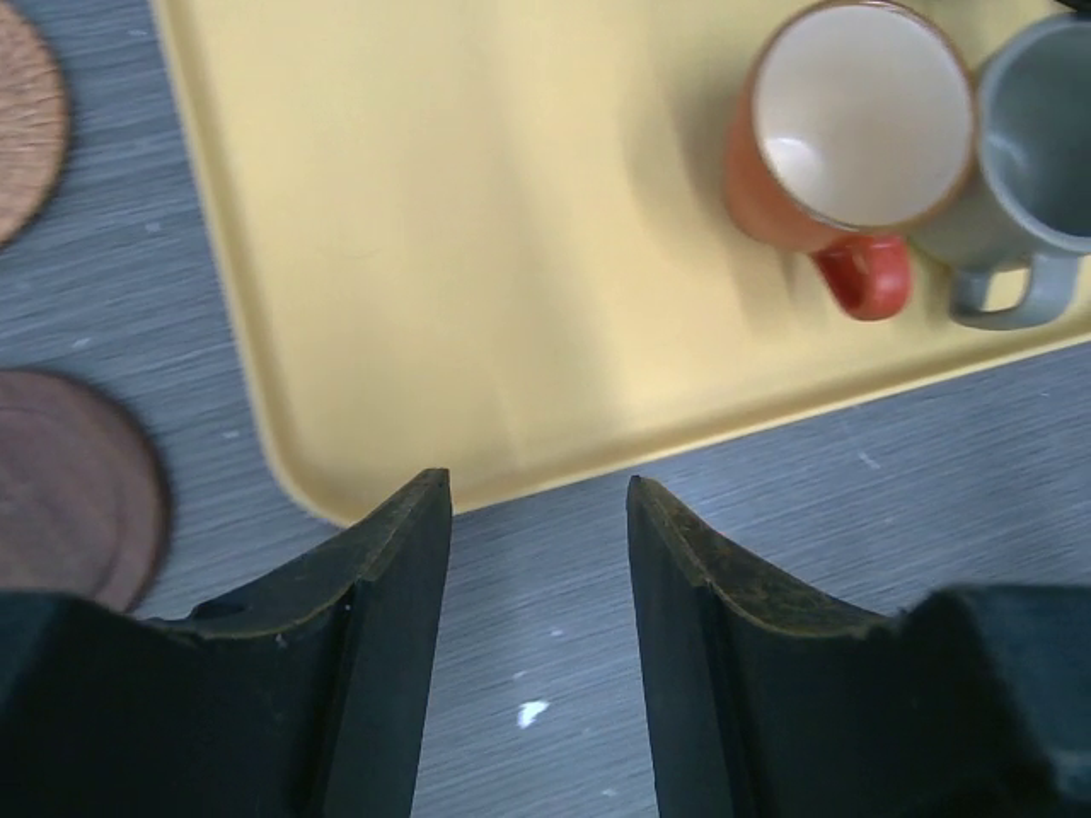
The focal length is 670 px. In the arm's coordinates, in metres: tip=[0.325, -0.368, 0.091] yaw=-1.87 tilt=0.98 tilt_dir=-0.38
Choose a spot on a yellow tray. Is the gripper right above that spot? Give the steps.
Yellow tray: at (490, 276)
Spot straight below the gripper: (511, 482)
Error right in the picture ≈ -0.008 m
Error up in the picture ≈ 0.067 m
Picture right, in the arm's axes = (cos(yaw), sin(yaw)) = (cos(-1.87), sin(-1.87)) = (-0.295, -0.956)
Picture up, in the arm's axes = (-sin(yaw), cos(yaw)) = (0.956, -0.295)
Move = error right × picture right + error up × picture up = -0.008 × (-0.295, -0.956) + 0.067 × (0.956, -0.295) = (0.066, -0.012) m
New position = tip + move = (0.325, -0.368) + (0.066, -0.012) = (0.391, -0.380) m
Length of the move = √(0.066² + (-0.012)²) = 0.067 m
Lined up (within 0.02 m)? 0.067 ≥ 0.02, so no
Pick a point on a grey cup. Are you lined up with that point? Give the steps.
Grey cup: at (1020, 213)
Spot straight below the gripper: (511, 482)
Error right in the picture ≈ 0.133 m
Error up in the picture ≈ 0.074 m
Picture right, in the arm's axes = (cos(yaw), sin(yaw)) = (cos(-1.87), sin(-1.87)) = (-0.295, -0.956)
Picture up, in the arm's axes = (-sin(yaw), cos(yaw)) = (0.956, -0.295)
Move = error right × picture right + error up × picture up = 0.133 × (-0.295, -0.956) + 0.074 × (0.956, -0.295) = (0.032, -0.149) m
New position = tip + move = (0.325, -0.368) + (0.032, -0.149) = (0.357, -0.517) m
Length of the move = √(0.032² + (-0.149)²) = 0.152 m
Lined up (within 0.02 m)? 0.152 ≥ 0.02, so no
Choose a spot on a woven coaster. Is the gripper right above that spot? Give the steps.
Woven coaster: at (31, 89)
Spot straight below the gripper: (511, 482)
Error right in the picture ≈ -0.149 m
Error up in the picture ≈ 0.117 m
Picture right, in the arm's axes = (cos(yaw), sin(yaw)) = (cos(-1.87), sin(-1.87)) = (-0.295, -0.956)
Picture up, in the arm's axes = (-sin(yaw), cos(yaw)) = (0.956, -0.295)
Move = error right × picture right + error up × picture up = -0.149 × (-0.295, -0.956) + 0.117 × (0.956, -0.295) = (0.156, 0.108) m
New position = tip + move = (0.325, -0.368) + (0.156, 0.108) = (0.481, -0.260) m
Length of the move = √(0.156² + 0.108²) = 0.190 m
Lined up (within 0.02 m)? 0.190 ≥ 0.02, so no
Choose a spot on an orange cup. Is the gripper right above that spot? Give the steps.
Orange cup: at (849, 137)
Spot straight below the gripper: (511, 482)
Error right in the picture ≈ 0.103 m
Error up in the picture ≈ 0.109 m
Picture right, in the arm's axes = (cos(yaw), sin(yaw)) = (cos(-1.87), sin(-1.87)) = (-0.295, -0.956)
Picture up, in the arm's axes = (-sin(yaw), cos(yaw)) = (0.956, -0.295)
Move = error right × picture right + error up × picture up = 0.103 × (-0.295, -0.956) + 0.109 × (0.956, -0.295) = (0.074, -0.131) m
New position = tip + move = (0.325, -0.368) + (0.074, -0.131) = (0.399, -0.499) m
Length of the move = √(0.074² + (-0.131)²) = 0.150 m
Lined up (within 0.02 m)? 0.150 ≥ 0.02, so no
